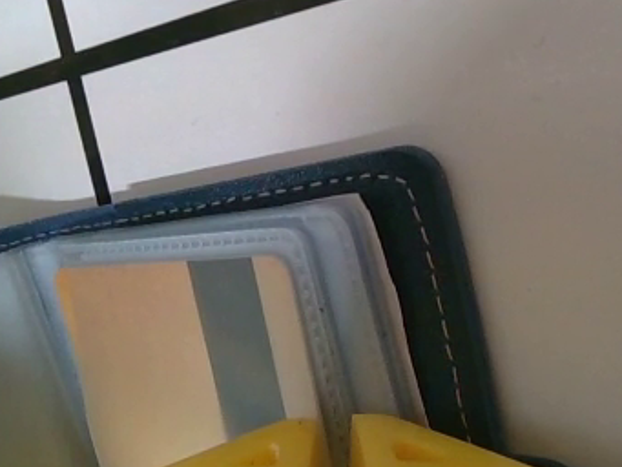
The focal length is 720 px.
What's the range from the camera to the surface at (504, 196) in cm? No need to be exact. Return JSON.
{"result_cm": 8}
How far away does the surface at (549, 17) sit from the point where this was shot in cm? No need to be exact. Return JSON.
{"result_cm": 7}
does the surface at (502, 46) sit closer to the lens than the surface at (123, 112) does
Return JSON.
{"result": true}
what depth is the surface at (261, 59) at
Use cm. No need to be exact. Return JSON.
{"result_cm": 10}
